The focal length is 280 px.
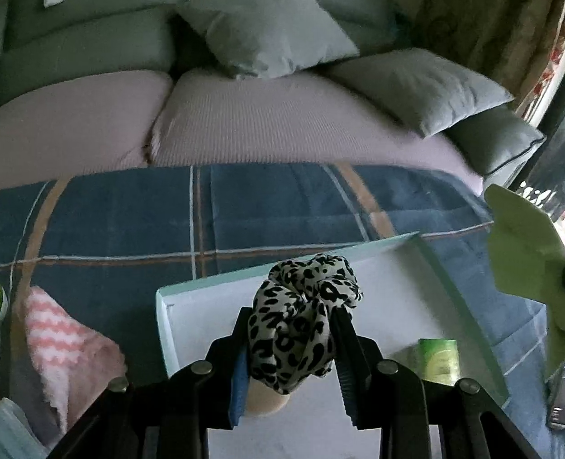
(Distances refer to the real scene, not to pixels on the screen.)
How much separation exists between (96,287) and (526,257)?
379 millimetres

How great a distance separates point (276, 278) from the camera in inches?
5.42

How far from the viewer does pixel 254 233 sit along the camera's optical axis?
1.004 ft

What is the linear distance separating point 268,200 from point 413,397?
0.30 metres

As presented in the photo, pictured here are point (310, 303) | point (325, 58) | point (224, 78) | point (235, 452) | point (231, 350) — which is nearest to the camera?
point (231, 350)

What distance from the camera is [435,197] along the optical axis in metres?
0.41

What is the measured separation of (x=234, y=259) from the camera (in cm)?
27.8

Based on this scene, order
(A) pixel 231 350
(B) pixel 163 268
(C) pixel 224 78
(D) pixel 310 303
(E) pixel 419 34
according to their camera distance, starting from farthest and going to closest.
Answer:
(E) pixel 419 34 → (C) pixel 224 78 → (B) pixel 163 268 → (D) pixel 310 303 → (A) pixel 231 350

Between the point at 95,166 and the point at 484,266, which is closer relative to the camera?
the point at 484,266

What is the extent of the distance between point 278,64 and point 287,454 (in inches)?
29.78

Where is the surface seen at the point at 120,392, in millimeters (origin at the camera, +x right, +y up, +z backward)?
(-51, -49, -64)

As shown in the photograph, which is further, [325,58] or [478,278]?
[325,58]

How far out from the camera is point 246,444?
16.6 centimetres

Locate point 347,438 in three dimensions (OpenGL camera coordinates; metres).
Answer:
(0.053, -0.172, -0.178)

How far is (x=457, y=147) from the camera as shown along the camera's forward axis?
24.79 inches

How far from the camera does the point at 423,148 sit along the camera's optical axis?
0.56 m

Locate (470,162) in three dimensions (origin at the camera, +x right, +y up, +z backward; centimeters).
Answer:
(50.7, 19.1, -61.4)

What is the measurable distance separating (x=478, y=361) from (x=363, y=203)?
257 mm

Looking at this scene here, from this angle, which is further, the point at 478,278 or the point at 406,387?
the point at 478,278

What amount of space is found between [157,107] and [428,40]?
1.33m

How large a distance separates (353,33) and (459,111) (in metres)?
0.54

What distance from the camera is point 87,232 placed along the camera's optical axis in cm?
26.3

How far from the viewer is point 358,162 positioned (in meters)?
0.47
